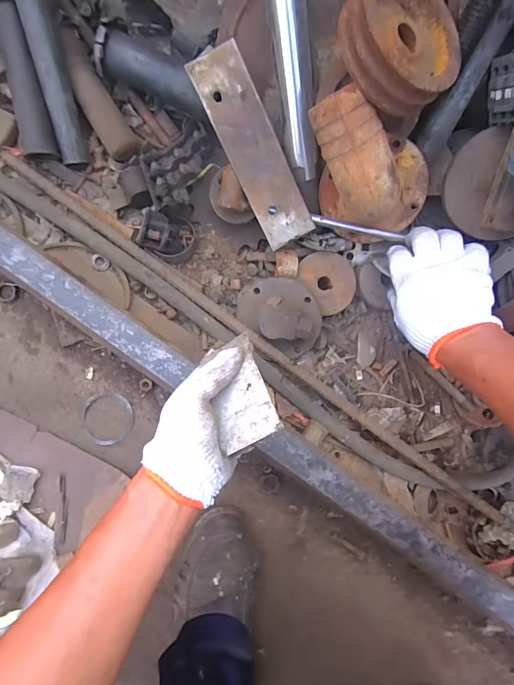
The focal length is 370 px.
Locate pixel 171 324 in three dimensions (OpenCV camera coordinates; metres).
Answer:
(-0.115, -0.024, 0.492)

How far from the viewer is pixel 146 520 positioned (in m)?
0.291

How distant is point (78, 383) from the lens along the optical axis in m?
0.495

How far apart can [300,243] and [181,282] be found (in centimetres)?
16.5

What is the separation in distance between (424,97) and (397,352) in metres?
0.304

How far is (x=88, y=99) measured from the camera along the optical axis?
0.453 metres

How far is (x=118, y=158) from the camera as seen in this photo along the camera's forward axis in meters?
0.478

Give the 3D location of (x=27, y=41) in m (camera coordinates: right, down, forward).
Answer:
(-0.262, -0.344, 0.419)

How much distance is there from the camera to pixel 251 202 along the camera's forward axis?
1.427 ft

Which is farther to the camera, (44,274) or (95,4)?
(95,4)

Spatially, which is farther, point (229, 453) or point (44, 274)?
point (44, 274)

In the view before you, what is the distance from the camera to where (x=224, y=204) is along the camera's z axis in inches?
17.18

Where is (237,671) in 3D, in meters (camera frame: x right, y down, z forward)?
(-0.020, 0.343, 0.382)

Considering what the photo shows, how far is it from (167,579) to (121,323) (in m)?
0.354

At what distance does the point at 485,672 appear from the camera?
0.516 meters

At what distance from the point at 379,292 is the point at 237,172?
236mm

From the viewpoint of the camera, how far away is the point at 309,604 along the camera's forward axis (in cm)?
52.6

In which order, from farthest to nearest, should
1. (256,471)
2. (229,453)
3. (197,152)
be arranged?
(256,471)
(197,152)
(229,453)

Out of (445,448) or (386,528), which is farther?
(445,448)

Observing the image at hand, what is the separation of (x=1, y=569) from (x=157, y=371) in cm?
32.4

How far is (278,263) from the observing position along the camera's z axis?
1.507ft

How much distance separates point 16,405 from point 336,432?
426mm

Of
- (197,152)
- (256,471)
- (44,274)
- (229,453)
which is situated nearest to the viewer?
(229,453)
